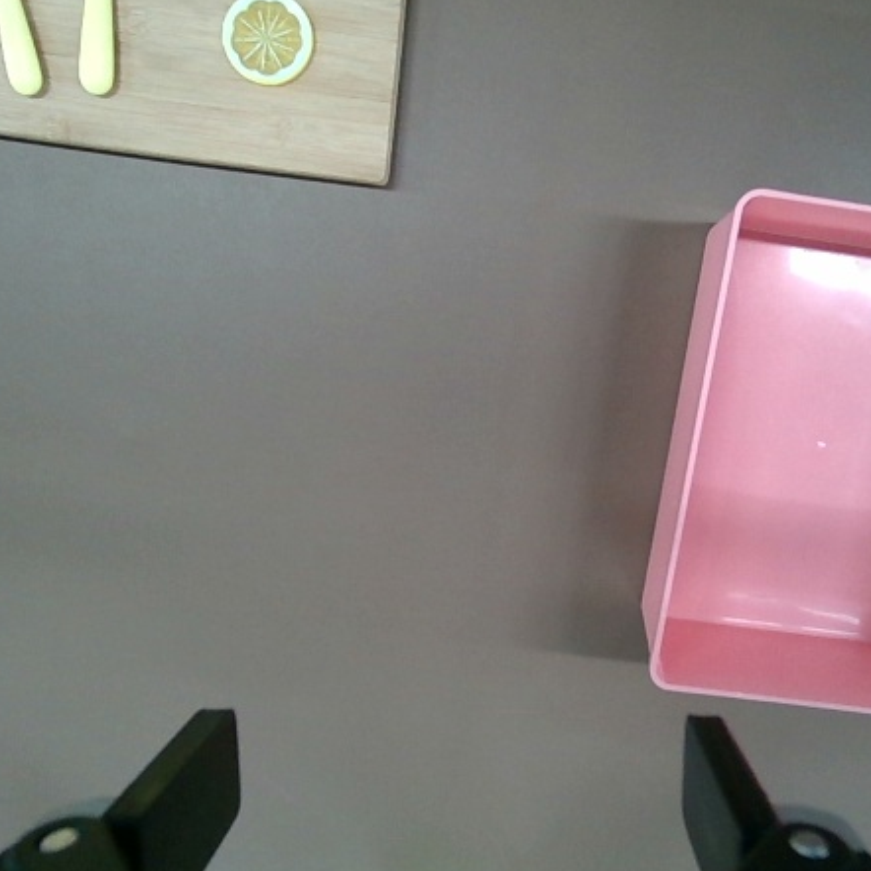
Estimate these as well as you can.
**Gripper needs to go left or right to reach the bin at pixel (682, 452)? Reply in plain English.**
Hmm, right.

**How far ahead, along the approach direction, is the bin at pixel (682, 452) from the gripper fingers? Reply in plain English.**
I'd say 345 millimetres.

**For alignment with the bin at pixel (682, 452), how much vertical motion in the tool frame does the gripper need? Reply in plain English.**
I'd say 20 millimetres up.

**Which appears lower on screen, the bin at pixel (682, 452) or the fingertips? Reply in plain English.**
In the frame, the fingertips appear lower than the bin at pixel (682, 452).

